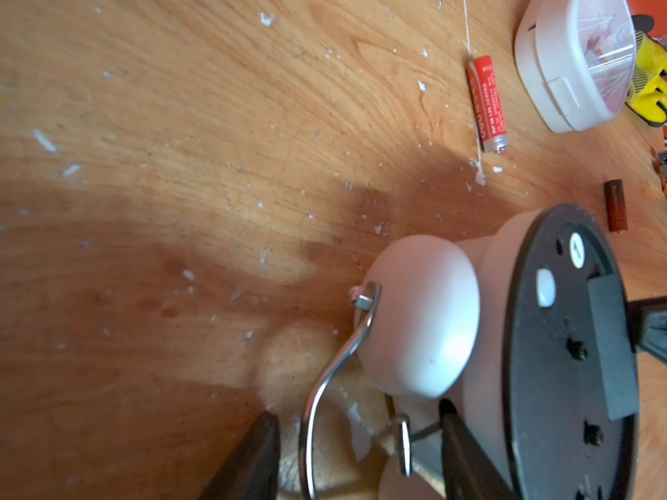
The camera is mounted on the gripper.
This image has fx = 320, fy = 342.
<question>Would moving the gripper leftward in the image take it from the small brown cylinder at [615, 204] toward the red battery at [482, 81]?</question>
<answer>yes</answer>
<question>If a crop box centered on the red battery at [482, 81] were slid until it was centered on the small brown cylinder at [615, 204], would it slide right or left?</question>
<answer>right</answer>
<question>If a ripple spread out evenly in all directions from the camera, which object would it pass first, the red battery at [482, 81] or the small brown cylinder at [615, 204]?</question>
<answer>the red battery</answer>
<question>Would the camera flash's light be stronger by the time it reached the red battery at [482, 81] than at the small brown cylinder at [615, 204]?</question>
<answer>yes</answer>
